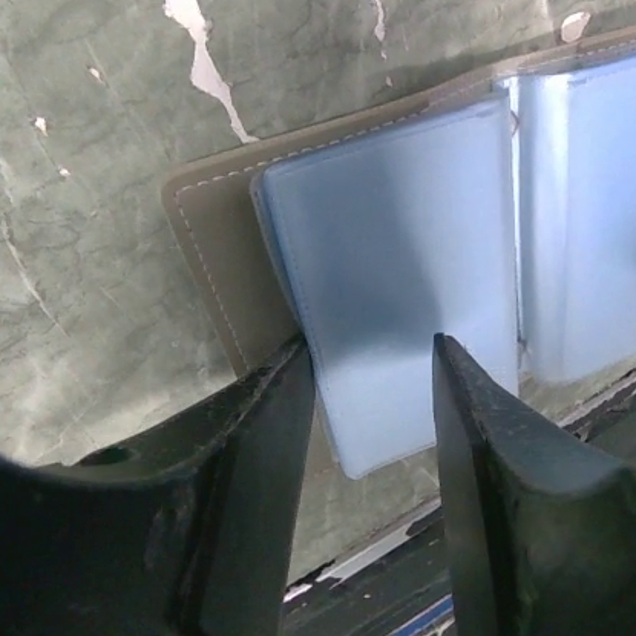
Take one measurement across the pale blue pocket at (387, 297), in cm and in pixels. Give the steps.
True span ≈ 5.6 cm
Edge pixels: (301, 326), (513, 256)
Apparent span = √((513 − 301)² + (326 − 256)²) = 223 px
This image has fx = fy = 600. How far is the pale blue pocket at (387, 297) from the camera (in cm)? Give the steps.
Depth = focal length × true span / apparent span = 600 × 5.6 / 223 = 15.1 cm
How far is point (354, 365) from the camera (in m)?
0.15
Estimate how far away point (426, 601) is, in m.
0.24
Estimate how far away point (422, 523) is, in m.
0.21
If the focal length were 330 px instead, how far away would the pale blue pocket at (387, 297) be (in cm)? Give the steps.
Depth = focal length × true span / apparent span = 330 × 5.6 / 223 = 8.3 cm
